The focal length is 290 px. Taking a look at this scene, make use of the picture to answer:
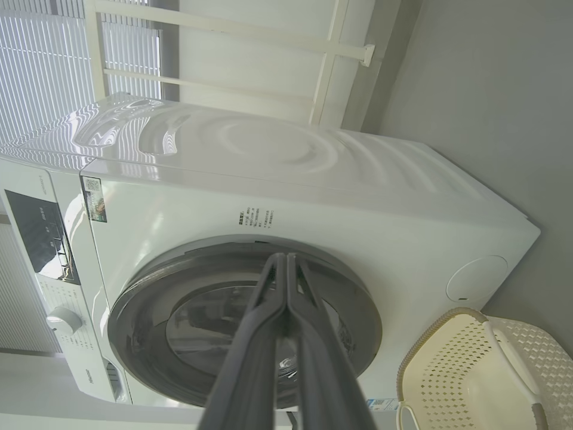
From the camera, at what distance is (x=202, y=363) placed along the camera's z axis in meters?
0.58

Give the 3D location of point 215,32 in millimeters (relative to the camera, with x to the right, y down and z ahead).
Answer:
(-288, -727, 1207)

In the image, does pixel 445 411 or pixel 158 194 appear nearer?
pixel 158 194

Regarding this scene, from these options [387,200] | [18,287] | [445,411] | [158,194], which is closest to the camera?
[158,194]

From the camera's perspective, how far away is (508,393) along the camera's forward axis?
0.49 m

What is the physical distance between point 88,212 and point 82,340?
305 mm

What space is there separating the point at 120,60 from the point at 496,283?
1.50 metres

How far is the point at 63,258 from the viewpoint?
424mm

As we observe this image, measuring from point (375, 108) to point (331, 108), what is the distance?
27.2 centimetres

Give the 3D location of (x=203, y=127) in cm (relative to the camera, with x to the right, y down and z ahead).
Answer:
(-17.2, -17.8, 60.8)

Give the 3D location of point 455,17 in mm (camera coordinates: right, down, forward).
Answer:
(447, -525, 814)

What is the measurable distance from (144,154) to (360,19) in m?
1.18

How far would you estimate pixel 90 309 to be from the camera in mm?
476

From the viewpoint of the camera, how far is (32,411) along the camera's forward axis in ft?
5.41

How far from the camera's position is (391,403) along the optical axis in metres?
0.71

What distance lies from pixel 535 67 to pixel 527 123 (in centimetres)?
10.4

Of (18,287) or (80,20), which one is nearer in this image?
(80,20)

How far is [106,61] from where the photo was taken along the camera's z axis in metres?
1.24

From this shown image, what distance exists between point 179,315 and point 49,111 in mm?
1479

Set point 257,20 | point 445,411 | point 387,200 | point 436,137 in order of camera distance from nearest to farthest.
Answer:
point 387,200 → point 445,411 → point 436,137 → point 257,20

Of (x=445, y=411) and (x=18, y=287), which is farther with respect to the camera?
(x=18, y=287)

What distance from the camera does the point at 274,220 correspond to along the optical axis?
1.361ft

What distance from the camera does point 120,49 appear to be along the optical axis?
1217mm
